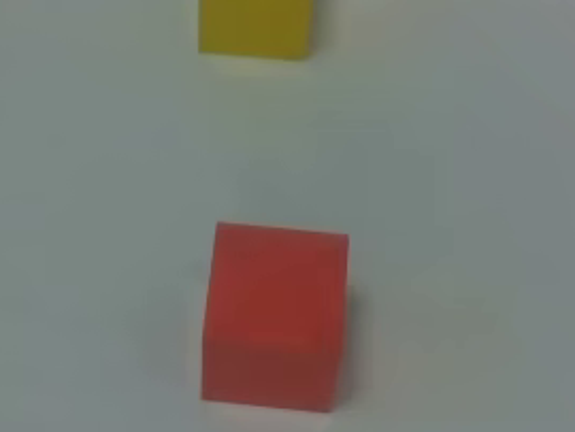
Prompt: How far back from the lens is the spot at column 205, row 375 (millimetres)?
Response: 383

Prompt: How far back from the lens is the red cube (millimetres)?
Response: 371

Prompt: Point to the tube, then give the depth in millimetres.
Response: Not in frame.

